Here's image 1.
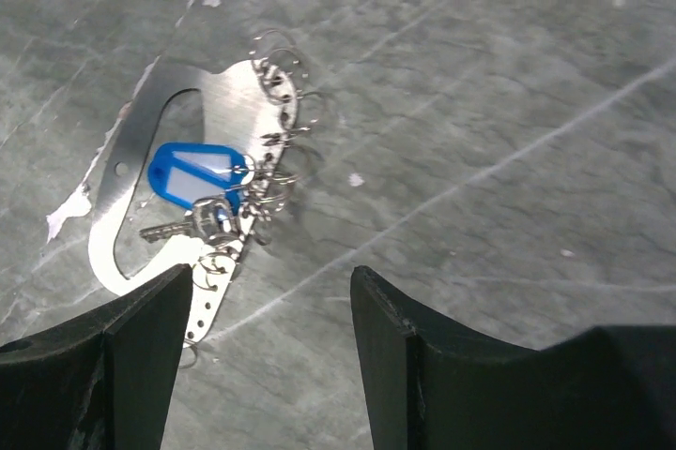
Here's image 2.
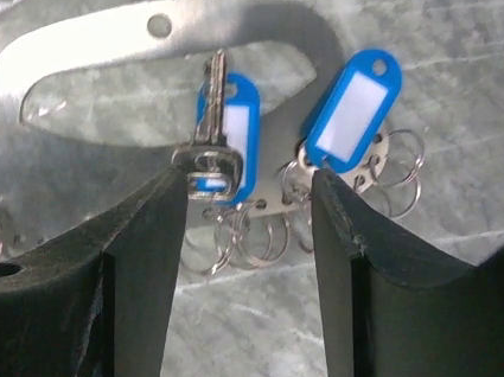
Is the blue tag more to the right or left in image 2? right
